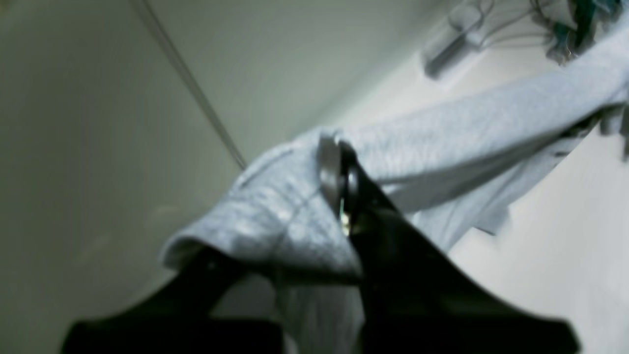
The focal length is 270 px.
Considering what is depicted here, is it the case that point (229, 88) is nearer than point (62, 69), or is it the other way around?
point (62, 69)

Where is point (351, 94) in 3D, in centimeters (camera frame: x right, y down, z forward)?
(7.4, -20.1, 63.0)

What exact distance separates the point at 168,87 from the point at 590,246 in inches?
29.96

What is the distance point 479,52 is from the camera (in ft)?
2.477

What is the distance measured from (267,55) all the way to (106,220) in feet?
1.169

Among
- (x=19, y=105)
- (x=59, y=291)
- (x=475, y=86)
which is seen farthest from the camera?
(x=475, y=86)

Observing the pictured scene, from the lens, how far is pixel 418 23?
0.654 m

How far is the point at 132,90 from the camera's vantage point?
33.8 cm

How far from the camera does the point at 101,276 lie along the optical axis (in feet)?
1.457

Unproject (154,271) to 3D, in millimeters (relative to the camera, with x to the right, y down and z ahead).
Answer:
(-318, 176, 510)

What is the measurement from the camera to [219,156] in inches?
18.78

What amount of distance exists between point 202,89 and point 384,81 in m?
0.459

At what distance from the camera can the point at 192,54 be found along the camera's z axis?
1.183ft

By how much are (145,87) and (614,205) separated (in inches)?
33.19

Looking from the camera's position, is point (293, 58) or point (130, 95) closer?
point (130, 95)

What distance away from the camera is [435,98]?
2.303ft

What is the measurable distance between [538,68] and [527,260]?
1.769 ft

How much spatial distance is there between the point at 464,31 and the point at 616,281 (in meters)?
0.695

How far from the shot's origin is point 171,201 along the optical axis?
459 millimetres

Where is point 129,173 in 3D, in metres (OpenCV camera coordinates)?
(-0.277, -0.010, 0.388)

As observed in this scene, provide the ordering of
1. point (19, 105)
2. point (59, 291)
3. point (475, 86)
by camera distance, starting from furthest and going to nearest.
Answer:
point (475, 86), point (59, 291), point (19, 105)

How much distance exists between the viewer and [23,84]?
0.270m
